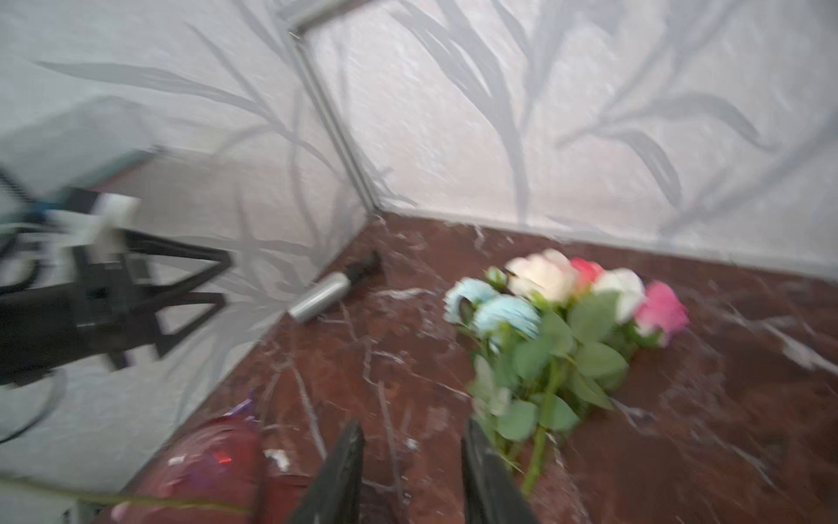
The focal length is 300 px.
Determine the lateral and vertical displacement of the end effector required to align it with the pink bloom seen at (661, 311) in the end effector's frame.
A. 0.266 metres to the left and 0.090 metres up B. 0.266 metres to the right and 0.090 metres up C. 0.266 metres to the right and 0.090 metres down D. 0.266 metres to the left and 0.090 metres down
C
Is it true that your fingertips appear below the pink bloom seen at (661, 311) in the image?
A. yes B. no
A
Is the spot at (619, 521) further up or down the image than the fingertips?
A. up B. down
B
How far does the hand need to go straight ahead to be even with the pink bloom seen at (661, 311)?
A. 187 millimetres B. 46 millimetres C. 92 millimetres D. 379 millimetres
A
